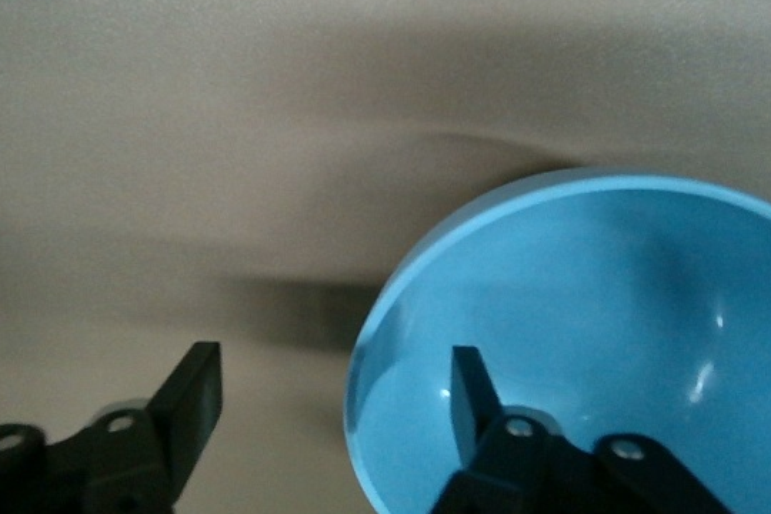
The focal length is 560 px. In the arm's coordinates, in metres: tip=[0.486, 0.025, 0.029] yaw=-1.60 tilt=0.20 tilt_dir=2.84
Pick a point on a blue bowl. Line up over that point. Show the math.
Blue bowl: at (648, 304)
Where the gripper would land: (346, 325)
Offset right in the image: about 0.102 m
Offset up in the image: about 0.012 m
Image right, in the arm's axes = (cos(yaw), sin(yaw)) = (cos(-1.60), sin(-1.60)) = (-0.029, -1.000)
Image up, in the arm's axes = (-sin(yaw), cos(yaw)) = (1.000, -0.029)
Move = offset right * image right + offset up * image up = 0.102 * (-0.029, -1.000) + 0.012 * (1.000, -0.029) = (0.009, -0.102) m
Goal = tip + move = (0.486, 0.025) + (0.009, -0.102) = (0.495, -0.077) m
Distance to move = sqrt(0.009^2 + (-0.102)^2) = 0.102 m
Lined up before moving (within 0.02 m)? 0.102 >= 0.02, so no
